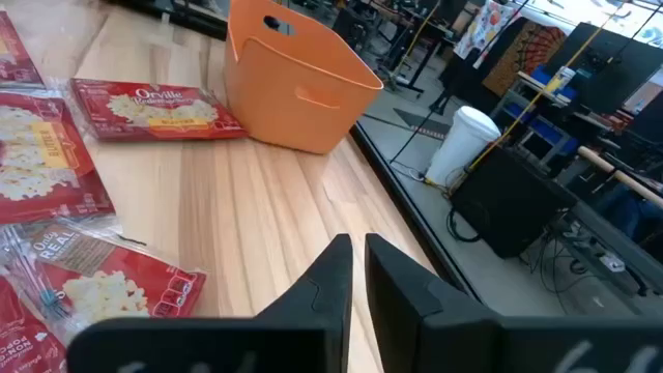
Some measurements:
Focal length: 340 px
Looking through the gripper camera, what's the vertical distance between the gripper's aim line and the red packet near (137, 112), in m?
Up by 0.008 metres.
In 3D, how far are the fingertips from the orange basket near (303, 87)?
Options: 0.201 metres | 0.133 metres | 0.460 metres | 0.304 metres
0.304 metres
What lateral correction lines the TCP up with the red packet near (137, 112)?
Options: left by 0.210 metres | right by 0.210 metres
left by 0.210 metres
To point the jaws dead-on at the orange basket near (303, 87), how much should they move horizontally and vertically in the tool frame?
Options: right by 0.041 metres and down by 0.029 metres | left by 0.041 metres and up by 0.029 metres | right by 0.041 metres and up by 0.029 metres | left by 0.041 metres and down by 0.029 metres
left by 0.041 metres and up by 0.029 metres
